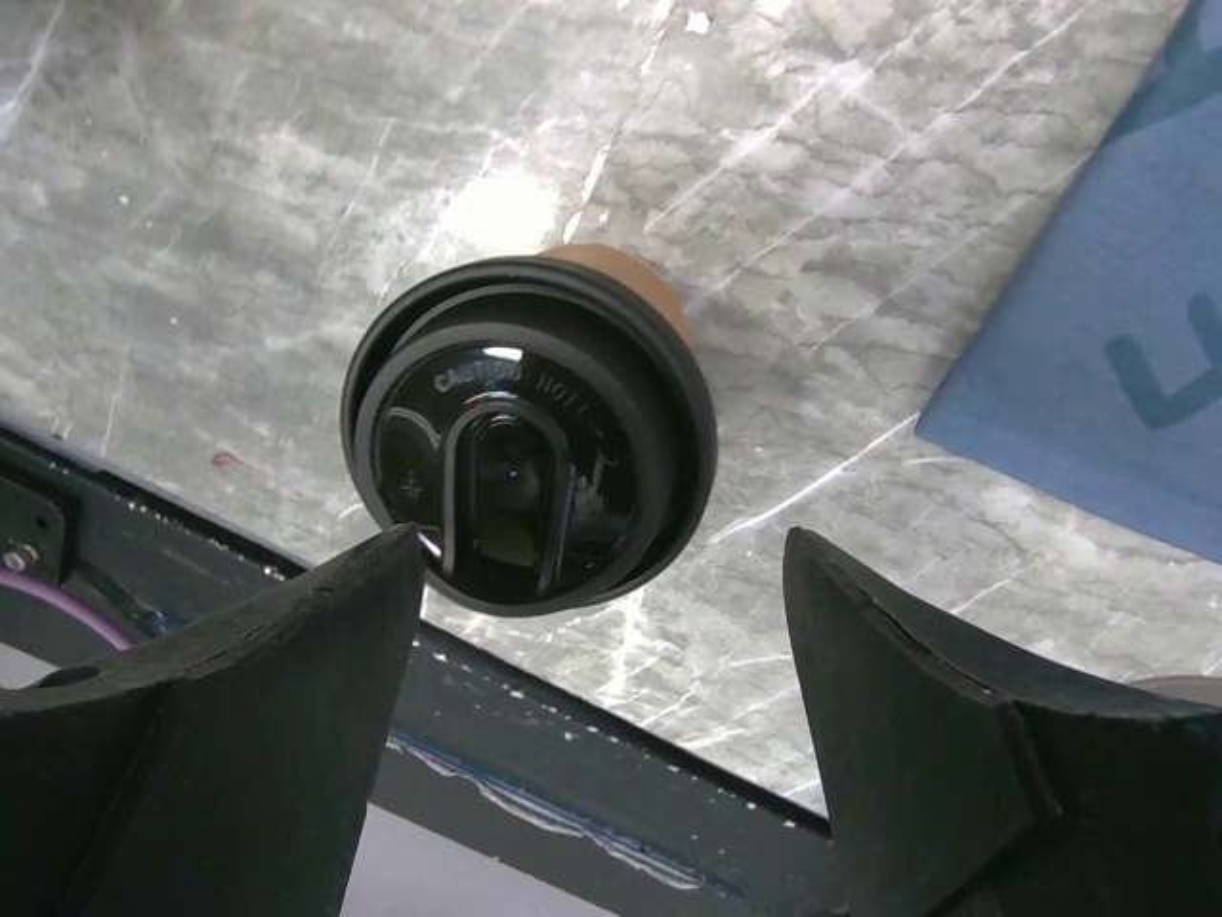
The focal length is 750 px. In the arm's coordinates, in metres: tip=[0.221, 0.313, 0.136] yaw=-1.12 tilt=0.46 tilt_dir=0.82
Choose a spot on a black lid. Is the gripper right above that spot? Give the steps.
Black lid: at (527, 409)
Where the gripper would land: (615, 505)
Gap right in the picture ≈ -0.018 m
Gap up in the picture ≈ 0.022 m
Picture right, in the arm's axes = (cos(yaw), sin(yaw)) = (cos(-1.12), sin(-1.12)) = (0.436, -0.900)
Picture up, in the arm's axes = (-sin(yaw), cos(yaw)) = (0.900, 0.436)
Move = gap right × picture right + gap up × picture up = -0.018 × (0.436, -0.900) + 0.022 × (0.900, 0.436) = (0.012, 0.026) m
Target = tip + move = (0.221, 0.313) + (0.012, 0.026) = (0.233, 0.339) m
Length of the move = √(0.012² + 0.026²) = 0.029 m
Lined up (within 0.02 m)? 0.029 ≥ 0.02, so no
